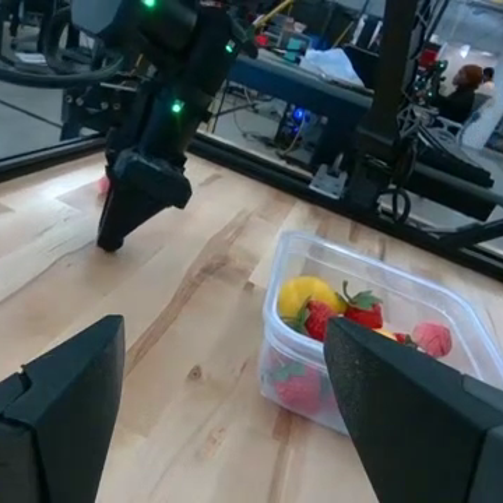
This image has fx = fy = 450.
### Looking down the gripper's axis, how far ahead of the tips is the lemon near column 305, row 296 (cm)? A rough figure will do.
26 centimeters ahead.

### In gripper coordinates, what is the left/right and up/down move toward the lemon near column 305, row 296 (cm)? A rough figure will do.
Go 9 centimeters to the right and 11 centimeters down.

